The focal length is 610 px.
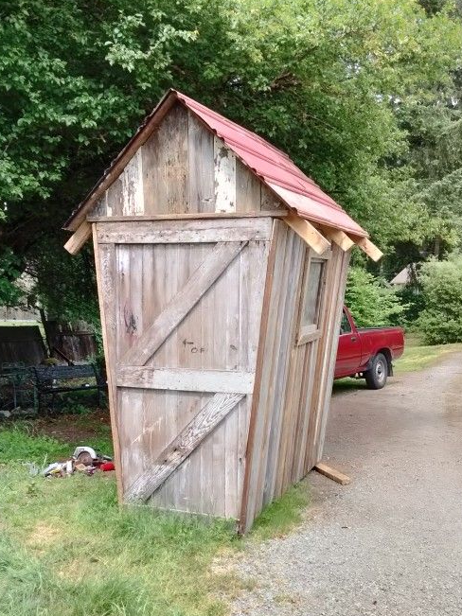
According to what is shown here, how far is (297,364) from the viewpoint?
5.99m

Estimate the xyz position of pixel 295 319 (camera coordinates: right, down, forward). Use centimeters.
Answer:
(59, 12, 571)

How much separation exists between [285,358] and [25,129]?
385cm

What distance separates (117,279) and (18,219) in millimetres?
3898

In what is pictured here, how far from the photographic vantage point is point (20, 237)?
28.9ft

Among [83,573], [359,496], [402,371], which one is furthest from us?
[402,371]

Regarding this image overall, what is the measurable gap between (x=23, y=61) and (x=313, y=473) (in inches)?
214

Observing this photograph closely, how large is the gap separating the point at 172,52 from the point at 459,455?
605cm

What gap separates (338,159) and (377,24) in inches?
82.5

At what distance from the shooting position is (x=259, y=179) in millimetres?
4760

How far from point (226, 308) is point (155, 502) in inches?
74.6

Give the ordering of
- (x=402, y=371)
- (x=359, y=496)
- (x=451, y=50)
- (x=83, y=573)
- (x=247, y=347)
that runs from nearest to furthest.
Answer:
1. (x=83, y=573)
2. (x=247, y=347)
3. (x=359, y=496)
4. (x=451, y=50)
5. (x=402, y=371)

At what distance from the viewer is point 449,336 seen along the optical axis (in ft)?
69.2

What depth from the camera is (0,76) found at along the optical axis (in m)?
6.39

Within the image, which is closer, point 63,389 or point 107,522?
point 107,522

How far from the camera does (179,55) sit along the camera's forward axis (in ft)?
24.7

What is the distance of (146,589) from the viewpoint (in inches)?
150

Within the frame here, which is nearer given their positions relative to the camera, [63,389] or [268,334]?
[268,334]

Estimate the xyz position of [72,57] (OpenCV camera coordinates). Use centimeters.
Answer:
(-181, -282, 720)

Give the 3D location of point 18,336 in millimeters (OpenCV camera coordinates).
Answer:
(-4528, 608, 12784)

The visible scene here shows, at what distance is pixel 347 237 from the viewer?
6077 millimetres

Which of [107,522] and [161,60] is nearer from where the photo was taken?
[107,522]

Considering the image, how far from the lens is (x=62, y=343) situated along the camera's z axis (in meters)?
14.4
